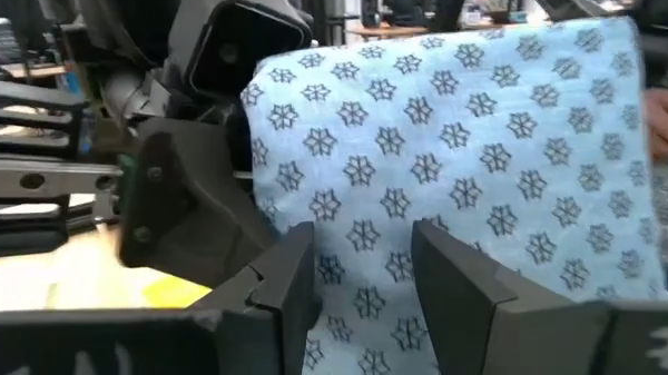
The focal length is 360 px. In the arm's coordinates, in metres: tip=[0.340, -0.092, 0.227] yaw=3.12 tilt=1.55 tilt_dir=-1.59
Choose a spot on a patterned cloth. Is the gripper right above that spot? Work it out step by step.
Patterned cloth: at (469, 130)
Where the gripper would land: (366, 301)
Error right in the image ≈ 0.041 m
Error up in the image ≈ 0.023 m
Image right, in the arm's axes = (cos(yaw), sin(yaw)) = (cos(3.12), sin(3.12)) = (-1.000, 0.022)
Image up, in the arm's axes = (-sin(yaw), cos(yaw)) = (-0.022, -1.000)
Move = error right * image right + error up * image up = 0.041 * (-1.000, 0.022) + 0.023 * (-0.022, -1.000) = (-0.042, -0.022) m
New position = tip + move = (0.340, -0.092) + (-0.042, -0.022) = (0.298, -0.114) m
Length of the move = sqrt((-0.042)^2 + (-0.022)^2) = 0.047 m
Lined up (within 0.02 m)? 0.047 >= 0.02, so no
